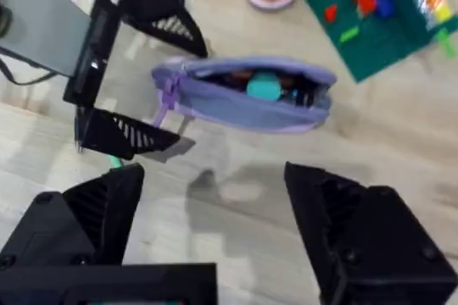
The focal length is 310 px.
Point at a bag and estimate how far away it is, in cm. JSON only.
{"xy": [197, 94], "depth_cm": 35.3}
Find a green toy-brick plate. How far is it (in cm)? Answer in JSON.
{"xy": [393, 36], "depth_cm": 41.2}
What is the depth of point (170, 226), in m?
0.414
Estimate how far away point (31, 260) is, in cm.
11.1
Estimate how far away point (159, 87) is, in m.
0.382
